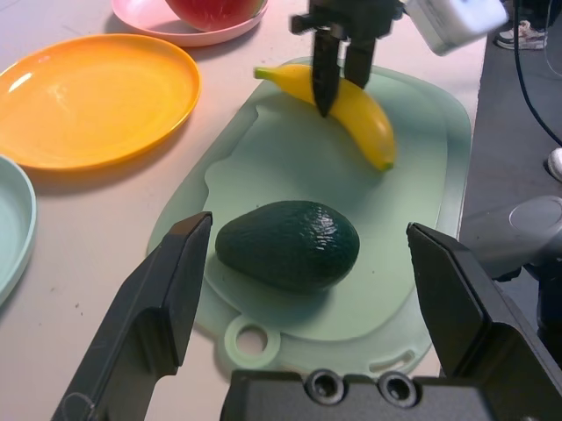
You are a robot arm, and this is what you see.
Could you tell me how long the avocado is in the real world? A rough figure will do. 3 inches
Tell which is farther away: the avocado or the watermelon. The watermelon
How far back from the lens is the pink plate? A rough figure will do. 17 inches
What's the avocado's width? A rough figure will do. 2 inches
